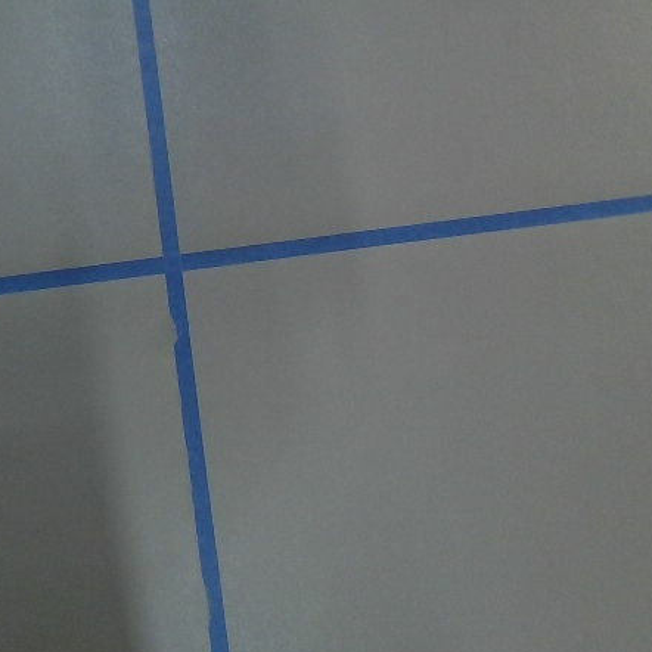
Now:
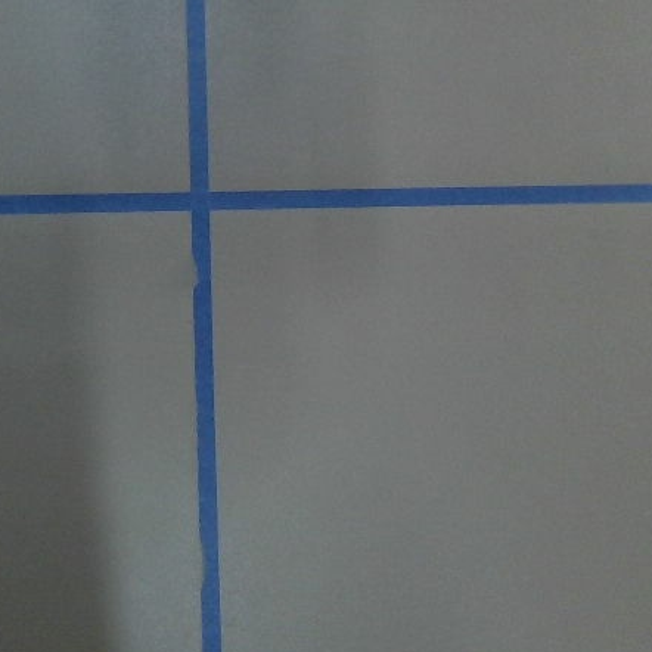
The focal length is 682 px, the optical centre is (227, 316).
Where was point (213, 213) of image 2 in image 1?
[185, 273]
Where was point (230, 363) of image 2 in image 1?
[215, 410]
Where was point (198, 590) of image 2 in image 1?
[206, 628]
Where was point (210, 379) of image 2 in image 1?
[197, 427]
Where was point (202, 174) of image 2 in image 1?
[173, 239]
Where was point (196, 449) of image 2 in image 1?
[191, 493]
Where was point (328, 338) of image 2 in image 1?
[303, 378]
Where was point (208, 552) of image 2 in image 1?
[212, 591]
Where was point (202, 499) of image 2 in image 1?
[201, 540]
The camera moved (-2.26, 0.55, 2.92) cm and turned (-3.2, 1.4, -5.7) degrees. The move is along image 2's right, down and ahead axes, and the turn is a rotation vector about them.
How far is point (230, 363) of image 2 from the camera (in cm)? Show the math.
In image 1: (215, 410)
Lens distortion: small
Without the rotation = (215, 410) rotated by (3.2, -1.4, 5.7) degrees = (191, 369)
Disparity in x = 191 − 230 = -39 px
Pixels from centre = 191 − 227 = -36 px
Depth = (focal length × move right − pixels from centre × move ahead) ÷ disparity = (682 × (-2.26) − (-36) × 2.92) ÷ (-39) = (-1541.32 − (-105.12)) ÷ (-39) = -1436.2 ÷ (-39) = 36.8 cm
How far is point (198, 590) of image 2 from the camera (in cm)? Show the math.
In image 1: (206, 628)
Lens distortion: small
Without the rotation = (206, 628) rotated by (3.2, -1.4, 5.7) degrees = (162, 579)
Disparity in x = 162 − 198 = -36 px
Pixels from centre = 162 − 227 = -65 px
Depth = (focal length × move right − pixels from centre × move ahead) ÷ disparity = (682 × (-2.26) − (-65) × 2.92) ÷ (-36) = (-1541.32 − (-189.8)) ÷ (-36) = -1351.52 ÷ (-36) = 37.5 cm
